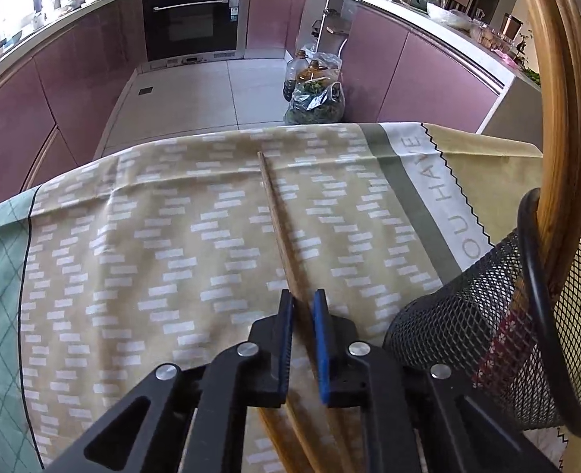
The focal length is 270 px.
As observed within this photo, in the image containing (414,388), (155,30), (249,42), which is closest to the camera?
(414,388)

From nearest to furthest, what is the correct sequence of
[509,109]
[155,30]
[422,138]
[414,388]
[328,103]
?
1. [414,388]
2. [422,138]
3. [509,109]
4. [328,103]
5. [155,30]

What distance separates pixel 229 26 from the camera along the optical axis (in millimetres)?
1576

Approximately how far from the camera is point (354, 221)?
0.163 m

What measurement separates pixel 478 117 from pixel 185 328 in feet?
2.384

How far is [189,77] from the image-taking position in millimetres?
1635

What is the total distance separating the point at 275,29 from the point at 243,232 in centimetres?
229.5

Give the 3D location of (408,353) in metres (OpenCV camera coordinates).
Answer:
(0.051, 0.051, 0.100)

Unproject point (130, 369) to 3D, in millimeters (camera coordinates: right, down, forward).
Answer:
(-78, 64, 100)

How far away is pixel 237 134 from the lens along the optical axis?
0.587 ft

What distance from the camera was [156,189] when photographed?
0.492 feet

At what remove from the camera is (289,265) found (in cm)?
14.0

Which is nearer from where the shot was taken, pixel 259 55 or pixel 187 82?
pixel 187 82

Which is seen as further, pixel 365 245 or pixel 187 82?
pixel 187 82

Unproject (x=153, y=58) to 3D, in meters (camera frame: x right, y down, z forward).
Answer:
(-1.143, -1.444, 1.600)

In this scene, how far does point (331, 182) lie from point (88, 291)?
16.8cm

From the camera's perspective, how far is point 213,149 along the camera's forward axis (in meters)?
0.170

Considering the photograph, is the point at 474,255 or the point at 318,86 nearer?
the point at 474,255

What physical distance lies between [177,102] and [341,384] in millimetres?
1799

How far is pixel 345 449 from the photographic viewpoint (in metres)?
0.092

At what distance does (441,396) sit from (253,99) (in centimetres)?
175.1

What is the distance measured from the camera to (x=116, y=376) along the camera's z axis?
9.6 centimetres

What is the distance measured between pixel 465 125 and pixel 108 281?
77.1 centimetres
